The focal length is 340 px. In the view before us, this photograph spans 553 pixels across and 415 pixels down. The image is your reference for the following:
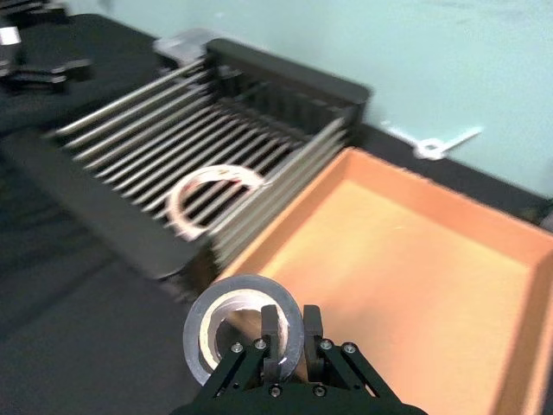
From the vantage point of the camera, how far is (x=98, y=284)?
289 millimetres

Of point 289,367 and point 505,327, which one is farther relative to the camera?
point 505,327

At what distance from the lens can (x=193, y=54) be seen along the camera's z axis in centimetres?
48.1

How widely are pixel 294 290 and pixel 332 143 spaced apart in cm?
13.8

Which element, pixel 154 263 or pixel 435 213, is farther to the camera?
pixel 435 213

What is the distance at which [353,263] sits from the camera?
0.299 meters

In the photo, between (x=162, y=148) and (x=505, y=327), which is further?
(x=162, y=148)

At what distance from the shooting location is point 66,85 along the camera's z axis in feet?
1.039

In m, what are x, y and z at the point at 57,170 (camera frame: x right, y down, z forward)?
(-0.168, -0.032, 0.257)

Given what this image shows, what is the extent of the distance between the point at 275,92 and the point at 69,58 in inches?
17.10

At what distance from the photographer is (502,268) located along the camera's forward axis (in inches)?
11.62

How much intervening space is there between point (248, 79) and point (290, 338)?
1.043 ft

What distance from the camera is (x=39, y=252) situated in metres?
0.311

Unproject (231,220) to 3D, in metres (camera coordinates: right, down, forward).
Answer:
(-0.033, 0.006, 0.236)

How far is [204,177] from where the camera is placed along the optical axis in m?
0.351

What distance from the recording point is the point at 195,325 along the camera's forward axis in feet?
0.589

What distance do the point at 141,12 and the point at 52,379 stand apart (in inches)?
25.84

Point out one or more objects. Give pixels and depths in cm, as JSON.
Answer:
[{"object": "silver tape", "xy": [243, 333], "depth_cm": 25.9}]
